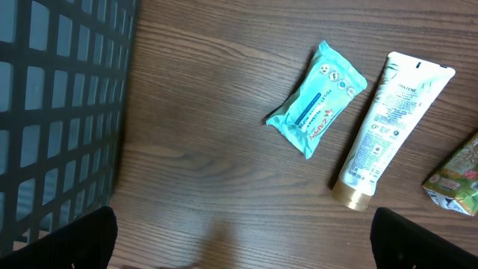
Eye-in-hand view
(1) How much more must the gripper move forward for its fingers to be level with the teal wipes pack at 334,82? Tell me briefly.
Solution: Close to 23.2 centimeters.
(2) In a straight line, how far is the green tea packet at 450,186 from the fingertips? Tell me briefly.
Solution: Looks like 37.3 centimeters.
(3) Sideways adjustment for the white tube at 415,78? Tell me briefly.
Solution: Looks like 22.5 centimeters to the right.
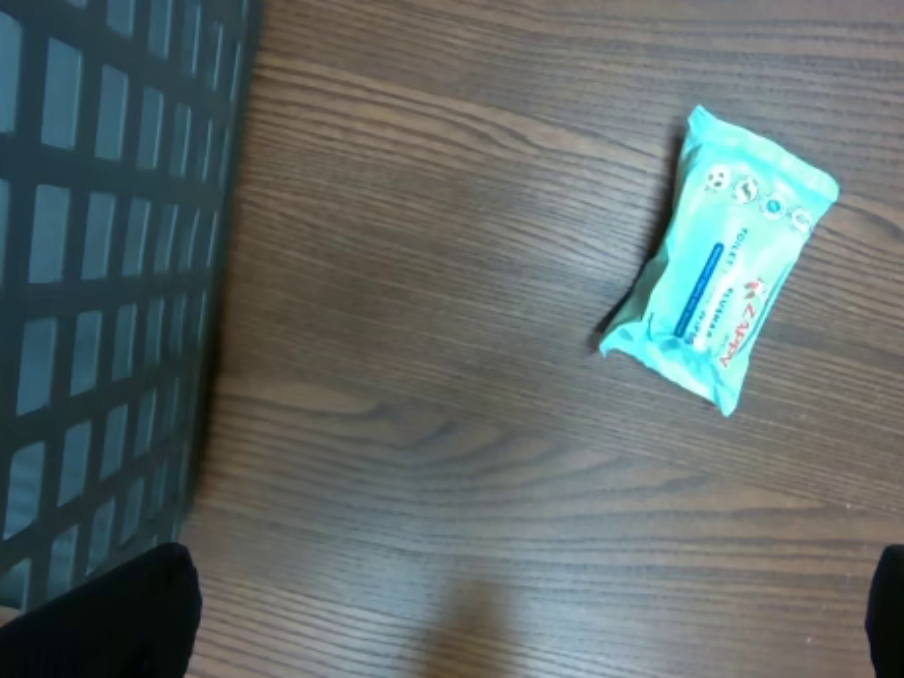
(4) How much more must the gripper move forward for its fingers to be level with the teal packet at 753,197? Tell me briefly.
Solution: Close to 23.4 centimeters.
(5) Sideways adjustment for the teal packet? Tell me briefly.
Solution: Looks like 10.9 centimeters to the right.
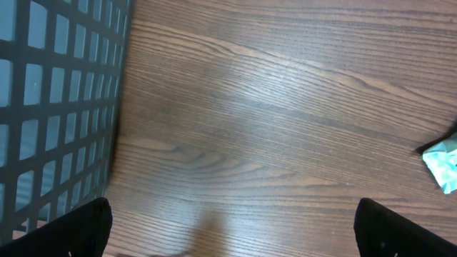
(6) How much more must the gripper move forward for its fingers to be level with the pale green packet? Tell me briefly.
Solution: Close to 21.9 centimeters.
(7) Sideways adjustment for the pale green packet? Tell me briefly.
Solution: Looks like 31.3 centimeters to the right.
